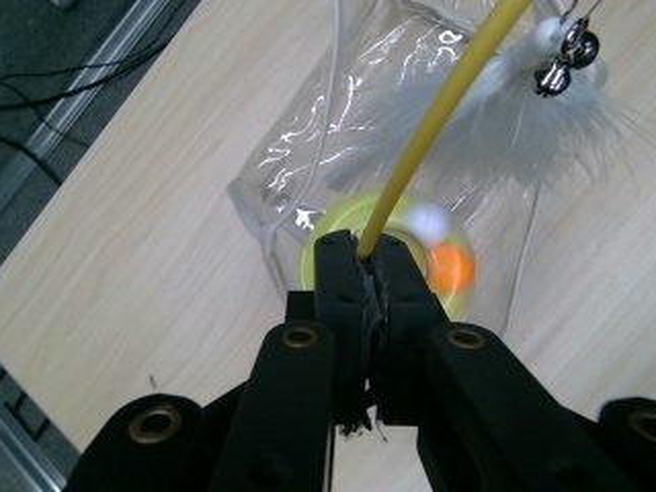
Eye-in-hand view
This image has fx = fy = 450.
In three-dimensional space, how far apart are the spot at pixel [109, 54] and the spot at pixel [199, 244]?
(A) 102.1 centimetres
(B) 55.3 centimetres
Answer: A
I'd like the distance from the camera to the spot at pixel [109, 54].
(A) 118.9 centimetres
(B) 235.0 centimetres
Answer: A
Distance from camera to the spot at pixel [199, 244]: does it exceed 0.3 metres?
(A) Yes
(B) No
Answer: A
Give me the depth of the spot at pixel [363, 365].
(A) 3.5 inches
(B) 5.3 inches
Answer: A
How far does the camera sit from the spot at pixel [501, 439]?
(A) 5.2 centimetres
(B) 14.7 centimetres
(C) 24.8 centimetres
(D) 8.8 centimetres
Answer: A
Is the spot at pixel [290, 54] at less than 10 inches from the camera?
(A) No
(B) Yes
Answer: A
